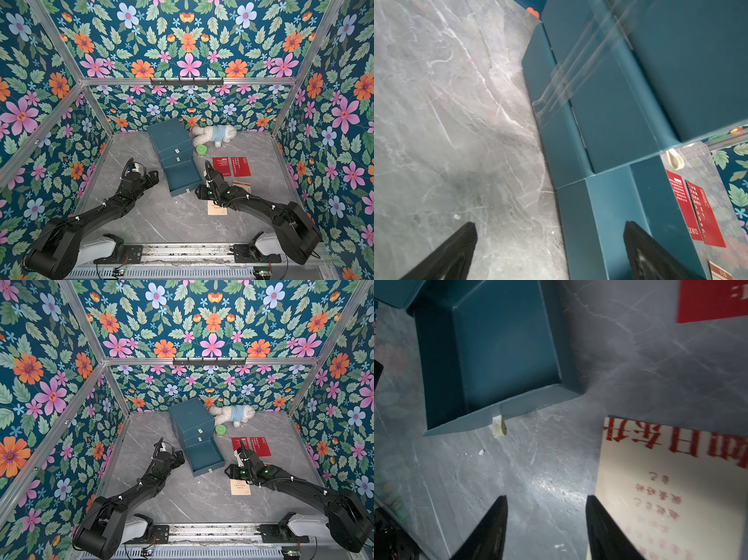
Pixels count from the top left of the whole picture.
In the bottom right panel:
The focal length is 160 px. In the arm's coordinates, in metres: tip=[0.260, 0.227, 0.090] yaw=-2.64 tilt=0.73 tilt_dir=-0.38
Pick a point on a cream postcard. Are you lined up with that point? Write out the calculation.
Cream postcard: pixel (672, 484)
Where the gripper would land if lowered vertically: (578, 473)
Gap right in the image ~ 0.077 m
Gap up in the image ~ 0.001 m
Image right, in the arm's axes = (cos(yaw), sin(yaw)) = (cos(-2.64), sin(-2.64)) = (-0.877, -0.481)
Image up, in the arm's axes = (-sin(yaw), cos(yaw)) = (0.481, -0.877)
Move = gap right * image right + gap up * image up = 0.077 * (-0.877, -0.481) + 0.001 * (0.481, -0.877) = (-0.067, -0.038) m
Target = tip + move = (0.260, 0.227) + (-0.067, -0.038) = (0.193, 0.189) m
Length of the move = sqrt((-0.067)**2 + (-0.038)**2) = 0.077 m
Lined up (within 0.02 m)? 0.077 >= 0.02, so no
